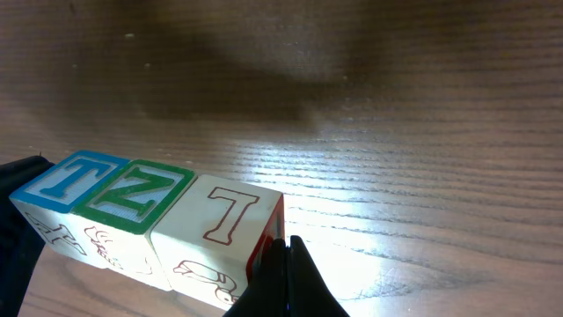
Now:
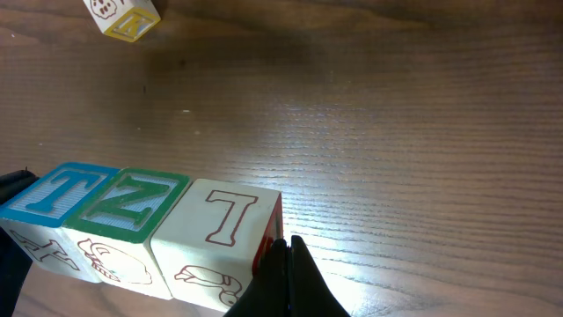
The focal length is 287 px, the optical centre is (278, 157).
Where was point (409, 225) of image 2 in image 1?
[440, 179]
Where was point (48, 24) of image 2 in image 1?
out of view
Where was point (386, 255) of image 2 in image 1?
[407, 220]
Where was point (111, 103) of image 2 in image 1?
[36, 34]
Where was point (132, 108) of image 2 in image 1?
[64, 39]
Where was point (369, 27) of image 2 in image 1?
out of view
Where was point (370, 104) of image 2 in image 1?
[386, 1]
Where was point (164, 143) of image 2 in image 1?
[110, 83]
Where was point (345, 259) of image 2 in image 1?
[351, 226]
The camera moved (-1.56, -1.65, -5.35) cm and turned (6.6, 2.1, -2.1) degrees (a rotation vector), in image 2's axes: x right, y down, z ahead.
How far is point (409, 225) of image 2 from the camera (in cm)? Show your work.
In image 1: (440, 179)
Lens distortion: small
Corrected for the turn = (440, 179) rotated by (-6.6, -2.1, 2.1) degrees = (427, 218)
Disparity in x = 427 - 409 = 18 px
Pixels from centre = 427 - 278 = 149 px
Depth = (focal length * move right - pixels from centre * move ahead) / disparity = (287 * (-1.56) - 149 * (-5.35)) / 18 = (-447.72 - (-797.15)) / 18 = 349.43 / 18 = 19.4 cm
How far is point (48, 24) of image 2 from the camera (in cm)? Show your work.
In image 1: out of view, so can't triangulate
Depth: about 22.4 cm
